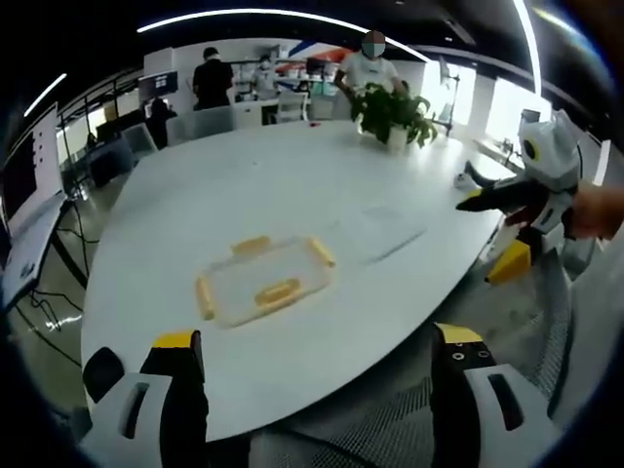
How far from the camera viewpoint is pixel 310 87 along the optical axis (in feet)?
11.445

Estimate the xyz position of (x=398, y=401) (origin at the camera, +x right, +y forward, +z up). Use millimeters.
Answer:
(86, 155, -178)

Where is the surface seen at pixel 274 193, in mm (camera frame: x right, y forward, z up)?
(-99, 460, 93)

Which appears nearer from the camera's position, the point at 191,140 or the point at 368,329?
the point at 368,329

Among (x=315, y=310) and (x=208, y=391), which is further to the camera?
(x=315, y=310)

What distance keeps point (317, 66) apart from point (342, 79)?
2454 mm

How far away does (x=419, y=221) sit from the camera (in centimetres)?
41.5

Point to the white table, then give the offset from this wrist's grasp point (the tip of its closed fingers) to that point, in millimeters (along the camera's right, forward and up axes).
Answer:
[292, 185], offset (-60, 368, 169)

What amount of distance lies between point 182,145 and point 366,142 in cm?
89.8

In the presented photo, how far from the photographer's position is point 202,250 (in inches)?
12.42

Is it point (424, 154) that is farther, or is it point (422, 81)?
point (422, 81)

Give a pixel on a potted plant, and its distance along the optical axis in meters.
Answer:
(395,109), 0.658 meters

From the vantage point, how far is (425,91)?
398.7cm

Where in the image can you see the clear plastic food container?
[261,284]

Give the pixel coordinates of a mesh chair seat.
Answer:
(390, 429)

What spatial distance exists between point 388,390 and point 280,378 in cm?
12.0

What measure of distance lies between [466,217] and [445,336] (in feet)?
1.669

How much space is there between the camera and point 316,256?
1.058 feet

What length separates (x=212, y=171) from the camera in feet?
1.822

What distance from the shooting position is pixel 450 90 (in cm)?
149.4

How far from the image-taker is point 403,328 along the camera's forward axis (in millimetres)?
234
